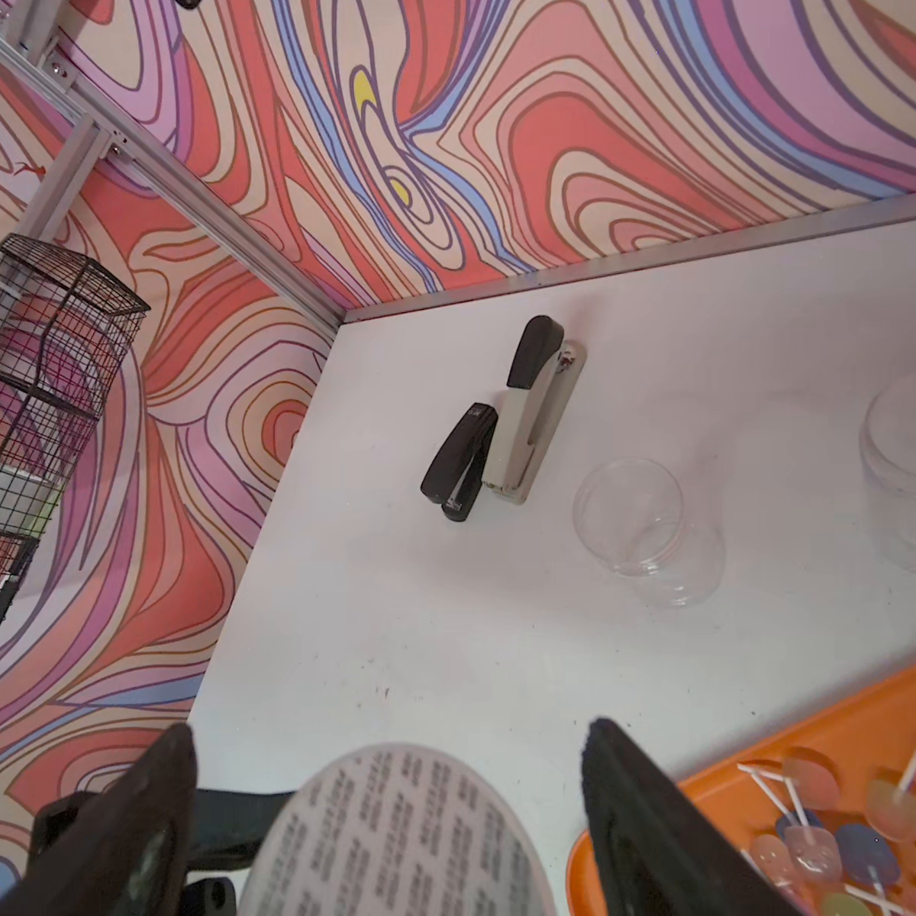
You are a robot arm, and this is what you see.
From the camera's view, to which side is the stapler displaced from the gripper, right or left?
(A) right (B) left
Answer: (A) right
Were both items moved onto the same ray from the camera without changing their distances, which would be the occluded one, the round white printed disc or the stapler?
(A) the round white printed disc (B) the stapler
Answer: (B) the stapler
